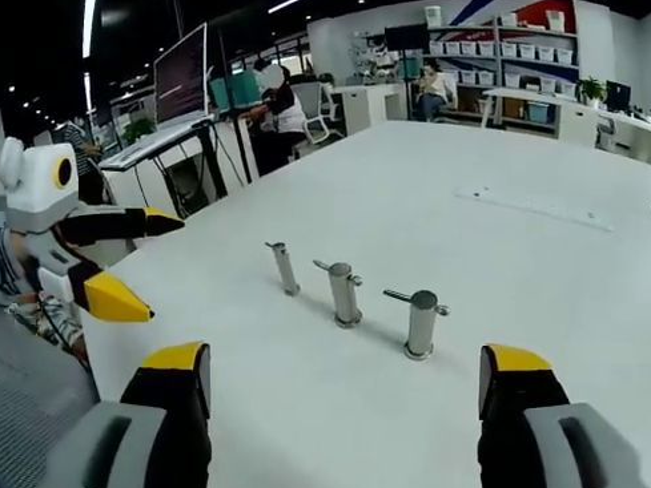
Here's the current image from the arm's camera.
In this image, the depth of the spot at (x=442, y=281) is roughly 28.7 centimeters.
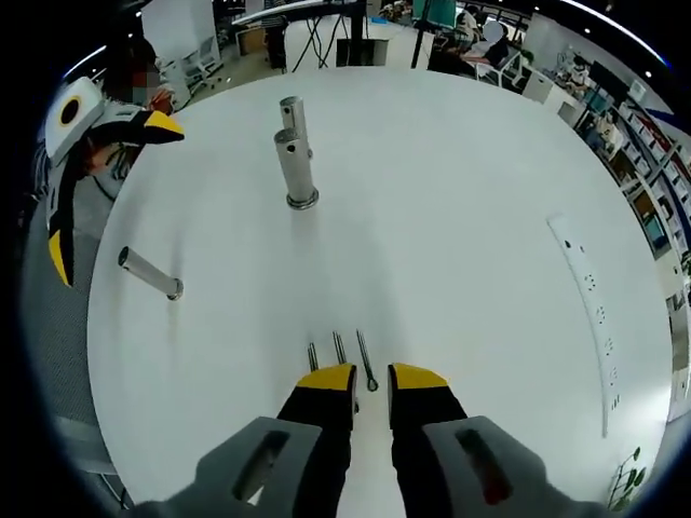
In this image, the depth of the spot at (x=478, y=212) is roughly 18.6 centimeters.
